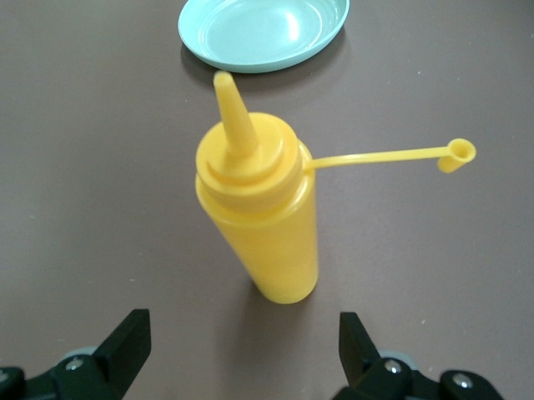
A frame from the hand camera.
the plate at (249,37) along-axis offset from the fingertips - 0.244 m
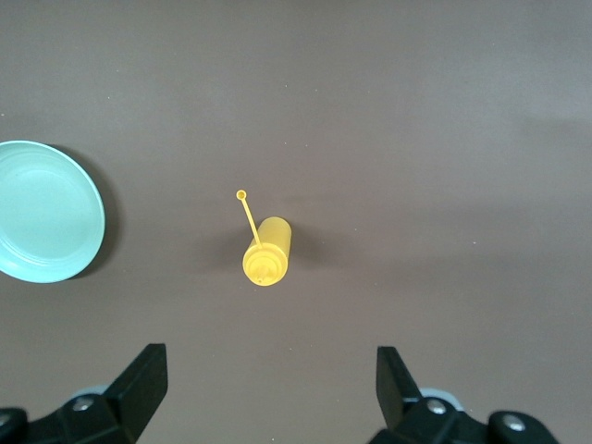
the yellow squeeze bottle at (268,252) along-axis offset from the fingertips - 0.204 m
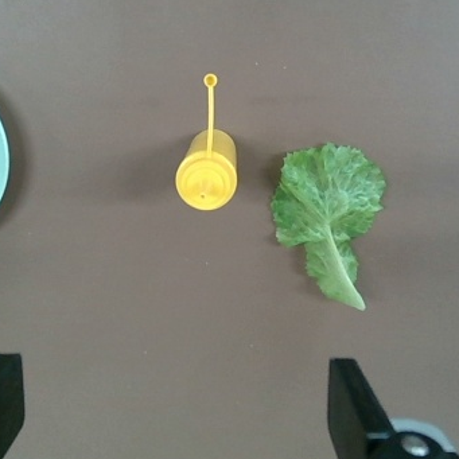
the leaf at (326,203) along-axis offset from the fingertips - 0.365 m
